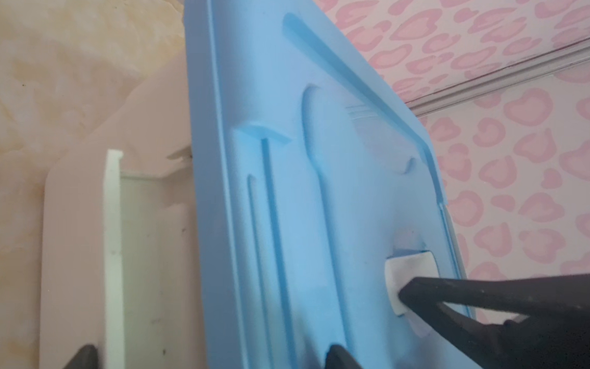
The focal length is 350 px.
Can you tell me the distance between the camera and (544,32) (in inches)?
28.46

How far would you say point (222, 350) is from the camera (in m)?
0.081

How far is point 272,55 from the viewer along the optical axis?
0.354ft

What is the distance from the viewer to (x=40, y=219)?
19.1cm

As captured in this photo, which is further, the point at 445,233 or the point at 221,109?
the point at 445,233

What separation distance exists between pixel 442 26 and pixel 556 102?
0.326 meters

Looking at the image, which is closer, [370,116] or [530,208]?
[370,116]

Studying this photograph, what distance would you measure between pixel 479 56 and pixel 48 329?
2.674 feet

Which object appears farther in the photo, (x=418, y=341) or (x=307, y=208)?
(x=418, y=341)

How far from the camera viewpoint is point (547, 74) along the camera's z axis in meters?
0.820

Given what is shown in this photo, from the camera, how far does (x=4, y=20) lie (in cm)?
19.0

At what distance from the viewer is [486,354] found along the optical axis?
20.1 cm

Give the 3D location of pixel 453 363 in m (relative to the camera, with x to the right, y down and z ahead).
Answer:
(0.084, 0.092, 0.227)

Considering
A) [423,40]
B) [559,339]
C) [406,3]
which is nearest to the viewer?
[559,339]

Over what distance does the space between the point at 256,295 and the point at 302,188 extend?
43 mm

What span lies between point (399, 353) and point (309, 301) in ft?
0.253

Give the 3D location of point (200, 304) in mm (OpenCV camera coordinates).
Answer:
(-26, 30, 93)

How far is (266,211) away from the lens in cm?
9.6

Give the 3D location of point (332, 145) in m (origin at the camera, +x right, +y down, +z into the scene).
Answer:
(0.013, -0.015, 0.147)

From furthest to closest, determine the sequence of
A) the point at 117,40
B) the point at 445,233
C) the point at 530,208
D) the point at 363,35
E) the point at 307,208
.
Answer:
the point at 530,208 > the point at 363,35 > the point at 445,233 > the point at 117,40 > the point at 307,208

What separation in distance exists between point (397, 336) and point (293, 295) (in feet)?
0.291

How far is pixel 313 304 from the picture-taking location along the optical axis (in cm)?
10.8

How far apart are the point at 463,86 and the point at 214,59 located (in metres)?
0.864
